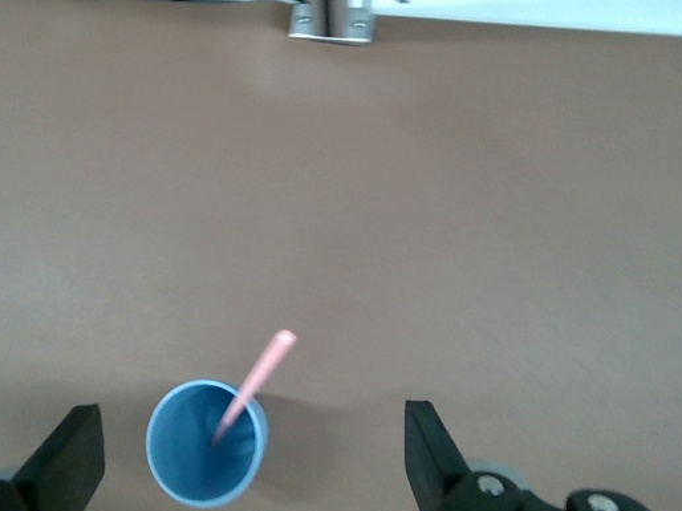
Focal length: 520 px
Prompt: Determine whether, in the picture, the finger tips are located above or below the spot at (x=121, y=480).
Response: In the picture, the finger tips are above the spot at (x=121, y=480).

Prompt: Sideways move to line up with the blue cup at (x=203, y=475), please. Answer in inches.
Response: Should be 2.0 in left.

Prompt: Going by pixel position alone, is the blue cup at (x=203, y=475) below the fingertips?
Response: Yes.

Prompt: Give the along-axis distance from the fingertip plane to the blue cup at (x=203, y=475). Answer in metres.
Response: Roughly 0.199 m ahead of the tips.

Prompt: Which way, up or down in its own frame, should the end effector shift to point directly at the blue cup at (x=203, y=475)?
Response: Move down.

